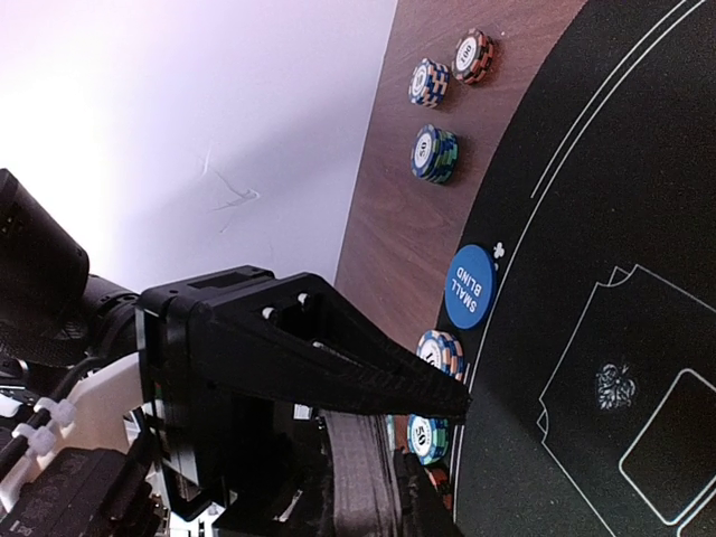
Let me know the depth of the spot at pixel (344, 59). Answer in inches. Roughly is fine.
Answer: 19 inches
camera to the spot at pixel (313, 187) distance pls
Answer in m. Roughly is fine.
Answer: 0.55 metres
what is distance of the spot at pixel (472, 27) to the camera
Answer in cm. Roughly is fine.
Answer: 24 centimetres
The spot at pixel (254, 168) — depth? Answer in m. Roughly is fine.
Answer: 0.52 metres
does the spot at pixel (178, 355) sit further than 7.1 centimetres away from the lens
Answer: Yes
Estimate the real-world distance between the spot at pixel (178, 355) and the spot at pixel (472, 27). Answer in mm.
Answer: 287 millimetres
